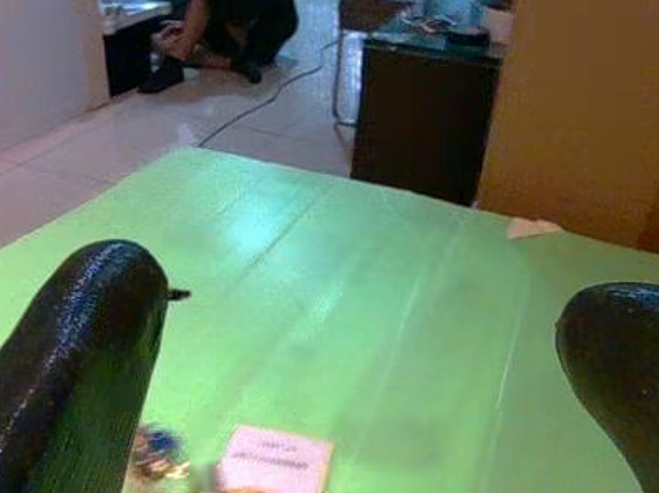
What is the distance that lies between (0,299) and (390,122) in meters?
0.687

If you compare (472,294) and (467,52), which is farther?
(467,52)

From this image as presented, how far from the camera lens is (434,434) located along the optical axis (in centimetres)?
34.4

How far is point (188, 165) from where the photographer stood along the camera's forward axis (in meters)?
0.613

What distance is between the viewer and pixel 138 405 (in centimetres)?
9.2

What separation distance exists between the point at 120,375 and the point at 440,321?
0.364 meters

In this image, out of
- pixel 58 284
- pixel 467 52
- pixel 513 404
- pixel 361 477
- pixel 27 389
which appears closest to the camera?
pixel 27 389

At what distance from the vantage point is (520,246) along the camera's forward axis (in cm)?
52.5

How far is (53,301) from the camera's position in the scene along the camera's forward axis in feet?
0.262

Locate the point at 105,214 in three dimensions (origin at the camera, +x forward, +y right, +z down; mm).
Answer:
(522, -176, -24)

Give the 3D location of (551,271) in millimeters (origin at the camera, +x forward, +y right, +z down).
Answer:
(497, 165, 19)

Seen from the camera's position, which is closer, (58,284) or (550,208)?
(58,284)

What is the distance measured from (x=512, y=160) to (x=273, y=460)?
373mm

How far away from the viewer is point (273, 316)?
1.383ft

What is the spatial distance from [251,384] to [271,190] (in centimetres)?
24.9

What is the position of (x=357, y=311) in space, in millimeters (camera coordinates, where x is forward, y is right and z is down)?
(433, 18, 43)

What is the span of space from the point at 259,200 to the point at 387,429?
272mm

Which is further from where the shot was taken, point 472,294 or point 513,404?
point 472,294

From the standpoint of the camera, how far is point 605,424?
98mm

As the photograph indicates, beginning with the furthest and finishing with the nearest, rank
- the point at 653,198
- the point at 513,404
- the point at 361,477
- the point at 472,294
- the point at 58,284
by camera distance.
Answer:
the point at 653,198, the point at 472,294, the point at 513,404, the point at 361,477, the point at 58,284

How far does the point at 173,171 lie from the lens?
1.971 feet

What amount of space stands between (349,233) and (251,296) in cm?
11.6

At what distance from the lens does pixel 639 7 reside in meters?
0.498
